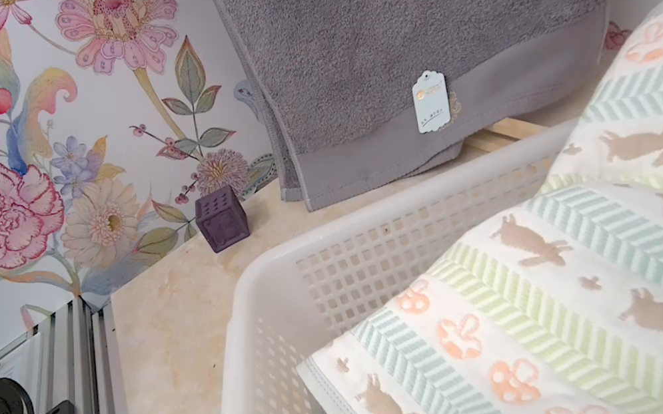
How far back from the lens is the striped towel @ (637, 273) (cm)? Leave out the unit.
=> 24.0
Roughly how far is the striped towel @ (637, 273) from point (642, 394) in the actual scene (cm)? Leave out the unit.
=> 6.1
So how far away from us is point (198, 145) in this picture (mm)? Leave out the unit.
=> 694
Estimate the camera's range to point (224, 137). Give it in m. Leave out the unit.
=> 0.711
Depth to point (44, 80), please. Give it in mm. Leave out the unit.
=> 563
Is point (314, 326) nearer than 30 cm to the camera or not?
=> No.
